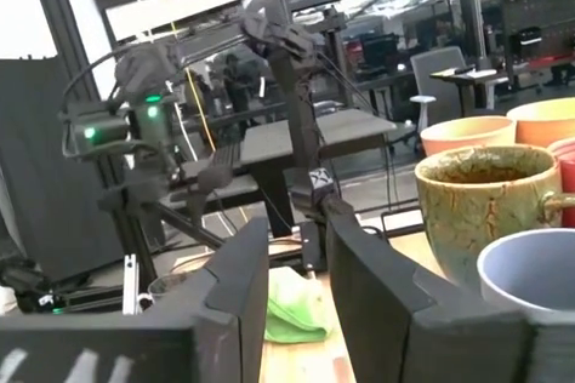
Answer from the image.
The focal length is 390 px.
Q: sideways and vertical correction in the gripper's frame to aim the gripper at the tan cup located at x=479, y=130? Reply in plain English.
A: Go 8 inches right and 2 inches down.
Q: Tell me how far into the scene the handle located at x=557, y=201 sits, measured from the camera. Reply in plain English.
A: Roughly 10 inches from the viewpoint.
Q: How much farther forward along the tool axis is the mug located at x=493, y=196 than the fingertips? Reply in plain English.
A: 6 inches along the approach axis.
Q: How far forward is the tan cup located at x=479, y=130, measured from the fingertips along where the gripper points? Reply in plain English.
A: It's 12 inches.
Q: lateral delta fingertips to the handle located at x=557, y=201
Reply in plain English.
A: Looks like 7 inches right.
